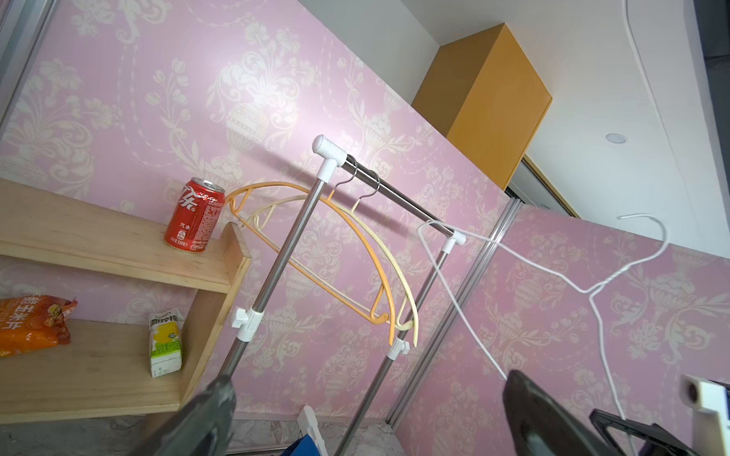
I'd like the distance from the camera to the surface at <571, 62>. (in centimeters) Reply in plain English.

The surface at <571, 62> appears at a camera distance of 172.9cm.

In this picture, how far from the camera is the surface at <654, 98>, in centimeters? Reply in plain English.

The camera sees the surface at <654, 98> at a depth of 166.9cm.

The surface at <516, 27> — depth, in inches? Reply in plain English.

Along the camera's viewing axis, the surface at <516, 27> is 67.2in out.

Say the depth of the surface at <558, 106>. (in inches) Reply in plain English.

In camera coordinates, the surface at <558, 106> has a depth of 84.6in.

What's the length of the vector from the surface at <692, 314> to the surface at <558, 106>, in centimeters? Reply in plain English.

Taking depth into account, the surface at <692, 314> and the surface at <558, 106> are 204.5cm apart.

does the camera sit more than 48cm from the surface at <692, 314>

Yes

